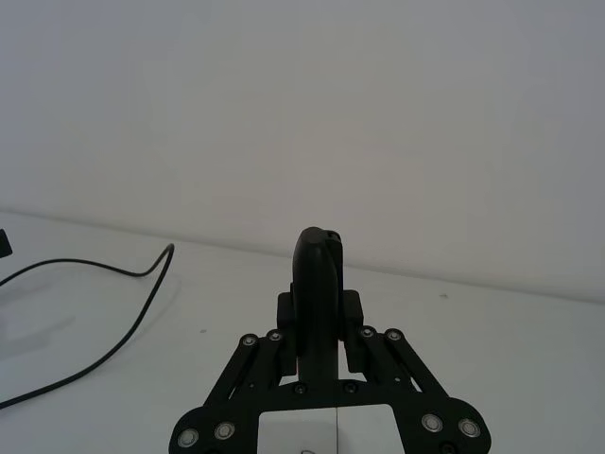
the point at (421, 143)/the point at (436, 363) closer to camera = point at (436, 363)
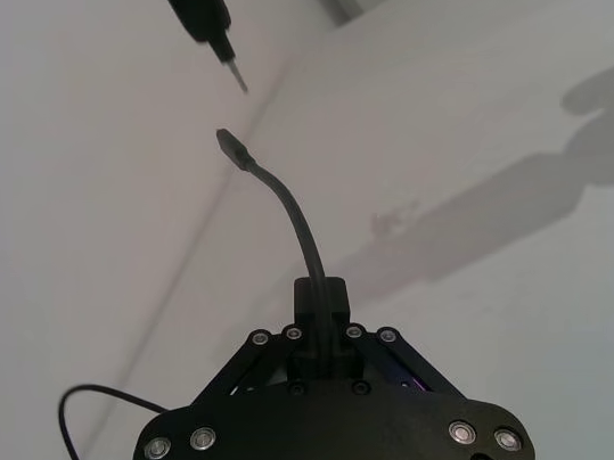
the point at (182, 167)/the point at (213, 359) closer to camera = point at (213, 359)
